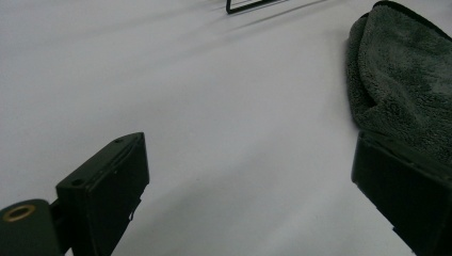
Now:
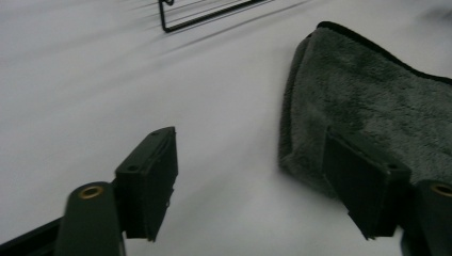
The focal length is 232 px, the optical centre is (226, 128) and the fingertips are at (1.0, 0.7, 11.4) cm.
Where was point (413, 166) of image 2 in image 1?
out of view
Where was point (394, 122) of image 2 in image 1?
out of view
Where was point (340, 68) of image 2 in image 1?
[398, 42]
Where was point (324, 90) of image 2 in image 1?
[386, 60]
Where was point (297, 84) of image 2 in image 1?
[363, 54]
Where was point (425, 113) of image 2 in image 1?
out of view
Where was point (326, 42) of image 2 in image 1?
[386, 17]
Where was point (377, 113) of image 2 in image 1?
[440, 79]
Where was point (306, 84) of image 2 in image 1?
[371, 54]
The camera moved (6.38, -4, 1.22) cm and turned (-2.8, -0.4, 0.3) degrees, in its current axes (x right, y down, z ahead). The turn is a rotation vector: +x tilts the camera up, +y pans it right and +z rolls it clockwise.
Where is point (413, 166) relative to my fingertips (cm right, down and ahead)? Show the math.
Same point in image 1: out of view, so can't triangulate
Estimated depth ≈ 15.5 cm
Right of the camera = (x - centre x) · depth / focal length = (413 - 226) · 15.5 / 232 = 12.5 cm
Down from the camera = (y - centre y) · depth / focal length = (166 - 128) · 15.5 / 232 = 2.5 cm
From the fingertips = (right, down, depth) - fingertips = (12.5, 2.5, 15.5) - (1.0, 0.7, 11.4) = (11.5, 1.8, 4.1) cm
Between the fingers? no
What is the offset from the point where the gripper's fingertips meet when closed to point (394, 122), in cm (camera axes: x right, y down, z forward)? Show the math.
Same point in image 1: out of view, so can't triangulate
Estimated depth ≈ 17.4 cm
Right of the camera ≈ 12.8 cm
Down from the camera ≈ -0.5 cm
From the fingertips = (right, down, depth) - fingertips = (12.8, -0.5, 17.4) - (1.0, 0.7, 11.4) = (11.8, -1.2, 6.0) cm
Between the fingers? no
